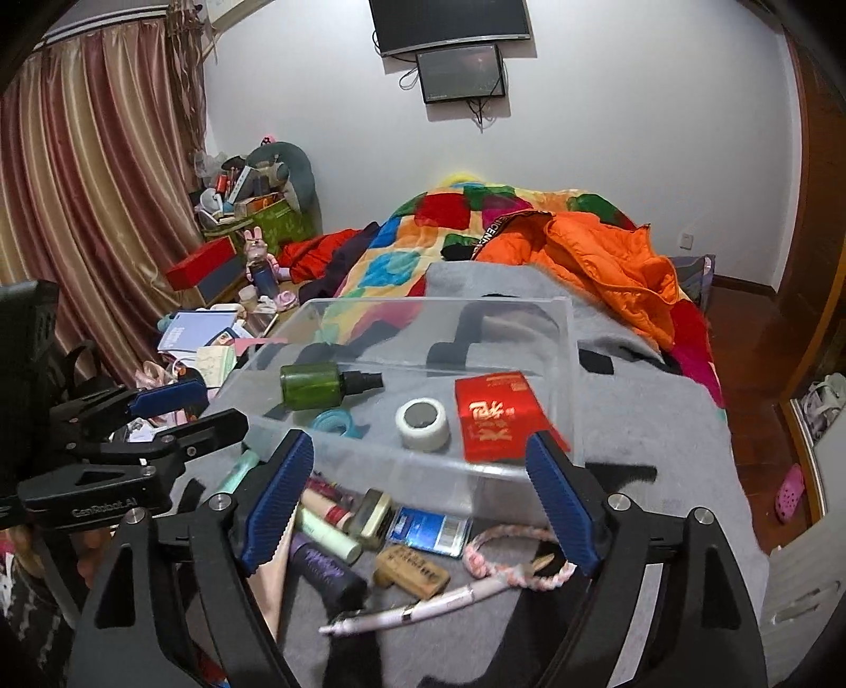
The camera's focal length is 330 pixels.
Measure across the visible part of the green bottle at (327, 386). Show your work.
Real size ~ 9.4 cm
Endpoints: (281, 390), (383, 382)
Size in pixels = sqrt((383 - 281)**2 + (390 - 382)**2) = 102 px
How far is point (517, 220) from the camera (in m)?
0.56
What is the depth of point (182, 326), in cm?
83.6
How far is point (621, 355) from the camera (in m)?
0.37
